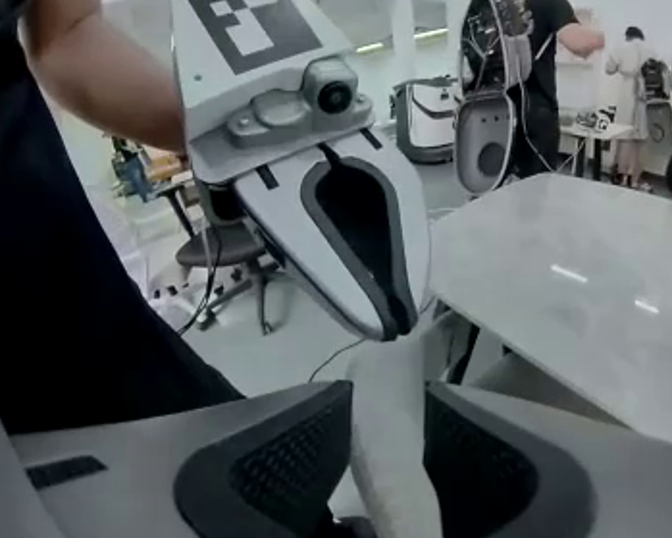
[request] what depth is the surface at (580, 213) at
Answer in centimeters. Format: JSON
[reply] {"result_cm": 46.5}
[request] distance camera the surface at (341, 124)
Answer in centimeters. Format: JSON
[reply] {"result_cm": 15.1}
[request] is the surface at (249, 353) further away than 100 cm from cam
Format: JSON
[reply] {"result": true}
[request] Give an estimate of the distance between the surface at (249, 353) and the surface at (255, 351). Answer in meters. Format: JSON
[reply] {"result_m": 0.028}
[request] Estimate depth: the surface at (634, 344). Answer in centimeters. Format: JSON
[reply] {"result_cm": 21.8}
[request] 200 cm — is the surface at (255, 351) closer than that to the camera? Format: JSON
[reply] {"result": true}
